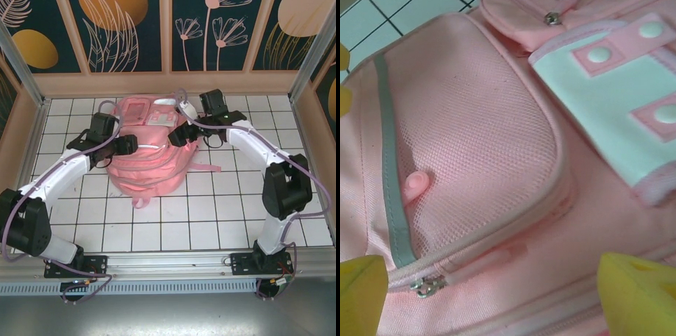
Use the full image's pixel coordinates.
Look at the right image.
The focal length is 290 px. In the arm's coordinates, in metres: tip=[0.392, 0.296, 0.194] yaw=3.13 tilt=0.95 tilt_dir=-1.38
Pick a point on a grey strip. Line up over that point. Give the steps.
Grey strip: at (390, 182)
Where the gripper would land: (516, 278)
Offset right in the image: about -0.075 m
Offset up in the image: about 0.056 m
Image right, in the arm's axes = (cos(yaw), sin(yaw)) = (cos(3.13), sin(3.13)) = (-1.000, 0.012)
Image up, in the arm's axes = (-sin(yaw), cos(yaw)) = (-0.012, -1.000)
Move = offset right * image right + offset up * image up = -0.075 * (-1.000, 0.012) + 0.056 * (-0.012, -1.000) = (0.074, -0.057) m
Goal = tip + move = (0.392, 0.296) + (0.074, -0.057) = (0.466, 0.239) m
Length of the move = sqrt(0.074^2 + (-0.057)^2) = 0.093 m
Lined up already (within 0.02 m)? 0.093 >= 0.02, so no
